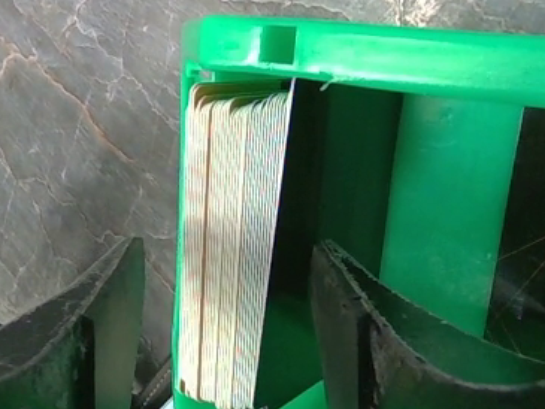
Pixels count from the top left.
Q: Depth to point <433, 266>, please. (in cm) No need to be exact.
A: 18
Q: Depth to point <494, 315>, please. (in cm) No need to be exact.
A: 17
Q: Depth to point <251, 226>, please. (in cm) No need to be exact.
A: 13
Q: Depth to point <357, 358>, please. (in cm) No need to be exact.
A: 10
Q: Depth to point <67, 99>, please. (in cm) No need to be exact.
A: 24
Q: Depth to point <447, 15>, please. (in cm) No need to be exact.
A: 17
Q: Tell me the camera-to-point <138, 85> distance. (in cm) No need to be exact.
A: 22
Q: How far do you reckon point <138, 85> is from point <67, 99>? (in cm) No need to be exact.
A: 4
